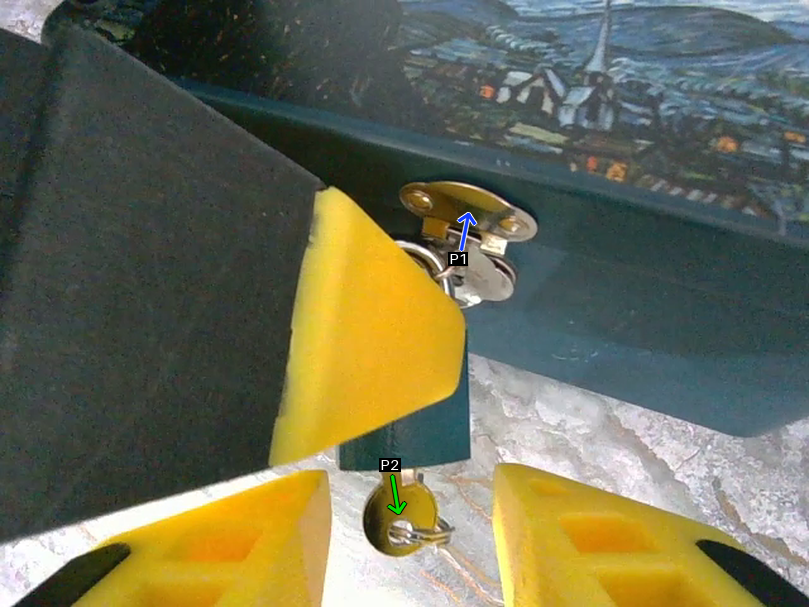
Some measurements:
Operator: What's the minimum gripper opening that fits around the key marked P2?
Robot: 0.015 metres wide.
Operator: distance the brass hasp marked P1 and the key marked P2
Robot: The distance is about 0.057 metres.
